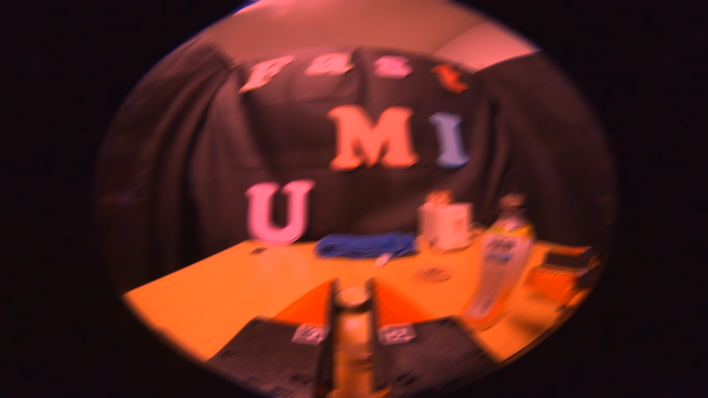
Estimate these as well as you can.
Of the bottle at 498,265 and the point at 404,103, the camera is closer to the bottle at 498,265.
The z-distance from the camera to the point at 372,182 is 708 mm.
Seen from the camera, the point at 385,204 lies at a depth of 715 mm.
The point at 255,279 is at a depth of 324 mm.
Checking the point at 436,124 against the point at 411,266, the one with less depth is the point at 411,266.
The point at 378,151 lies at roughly 695 mm from the camera.
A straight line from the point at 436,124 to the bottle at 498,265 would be 809 mm long.
